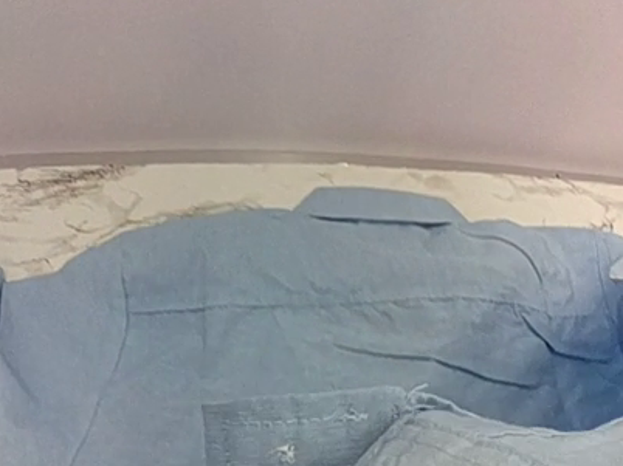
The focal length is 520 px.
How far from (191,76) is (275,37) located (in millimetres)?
82

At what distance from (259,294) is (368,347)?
0.269 ft

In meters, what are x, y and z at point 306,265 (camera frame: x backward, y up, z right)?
(-0.370, -0.023, -0.004)

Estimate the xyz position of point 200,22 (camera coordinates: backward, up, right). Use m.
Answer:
(-0.406, 0.175, -0.093)

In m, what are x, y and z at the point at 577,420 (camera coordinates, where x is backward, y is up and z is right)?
(-0.335, -0.138, 0.196)

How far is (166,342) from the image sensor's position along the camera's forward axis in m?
0.339

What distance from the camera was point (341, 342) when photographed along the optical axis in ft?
1.126

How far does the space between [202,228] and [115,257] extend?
0.069 metres

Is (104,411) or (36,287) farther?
(36,287)

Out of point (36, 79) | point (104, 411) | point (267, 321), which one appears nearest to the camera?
point (104, 411)

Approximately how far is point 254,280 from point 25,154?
310mm

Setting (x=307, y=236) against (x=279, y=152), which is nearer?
(x=307, y=236)

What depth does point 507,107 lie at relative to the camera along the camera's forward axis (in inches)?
19.46

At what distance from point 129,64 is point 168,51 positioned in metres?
0.038

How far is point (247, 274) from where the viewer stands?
361 mm

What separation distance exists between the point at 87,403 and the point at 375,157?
0.348 m

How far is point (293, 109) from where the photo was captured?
483 mm

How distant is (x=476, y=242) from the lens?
0.397 meters

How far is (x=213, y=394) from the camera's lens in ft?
1.041

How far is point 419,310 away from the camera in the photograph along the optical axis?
352mm

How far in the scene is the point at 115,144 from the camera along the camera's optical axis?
490mm

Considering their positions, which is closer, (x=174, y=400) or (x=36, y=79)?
(x=174, y=400)

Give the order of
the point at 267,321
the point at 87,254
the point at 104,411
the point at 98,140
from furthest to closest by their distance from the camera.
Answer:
the point at 98,140
the point at 87,254
the point at 267,321
the point at 104,411
